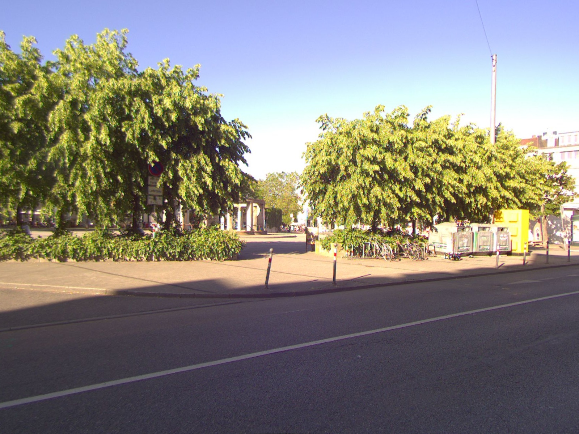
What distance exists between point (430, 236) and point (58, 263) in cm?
1590

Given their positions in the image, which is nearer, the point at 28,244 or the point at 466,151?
the point at 28,244

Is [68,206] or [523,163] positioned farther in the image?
[523,163]

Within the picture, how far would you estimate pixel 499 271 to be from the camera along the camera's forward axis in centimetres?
1287

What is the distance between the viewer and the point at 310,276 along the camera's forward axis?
10308mm

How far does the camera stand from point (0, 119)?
38.5ft

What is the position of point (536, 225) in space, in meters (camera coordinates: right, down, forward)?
(22.71, 0.74, 32.94)

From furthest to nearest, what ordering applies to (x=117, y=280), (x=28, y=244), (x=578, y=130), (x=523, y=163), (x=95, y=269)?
(x=578, y=130) > (x=523, y=163) > (x=28, y=244) > (x=95, y=269) > (x=117, y=280)

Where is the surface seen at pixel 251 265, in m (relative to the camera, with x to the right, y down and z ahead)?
(-1.32, 1.61, 12.27)

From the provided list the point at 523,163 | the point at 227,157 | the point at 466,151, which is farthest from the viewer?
the point at 523,163

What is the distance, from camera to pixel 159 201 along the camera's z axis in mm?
13588

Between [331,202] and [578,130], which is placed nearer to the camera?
[331,202]

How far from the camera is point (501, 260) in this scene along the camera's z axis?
15311 millimetres

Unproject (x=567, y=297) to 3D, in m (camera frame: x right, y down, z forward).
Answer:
(5.90, 1.65, 7.60)

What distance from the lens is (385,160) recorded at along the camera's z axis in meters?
15.5

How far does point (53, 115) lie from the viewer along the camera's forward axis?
11.2 meters

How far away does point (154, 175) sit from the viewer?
1345 cm

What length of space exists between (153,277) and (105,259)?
4.57 meters

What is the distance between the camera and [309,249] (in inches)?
719

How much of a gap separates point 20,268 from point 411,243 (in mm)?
14323

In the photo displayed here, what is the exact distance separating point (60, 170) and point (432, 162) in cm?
1563

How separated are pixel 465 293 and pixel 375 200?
788 centimetres

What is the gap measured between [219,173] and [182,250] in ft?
10.9
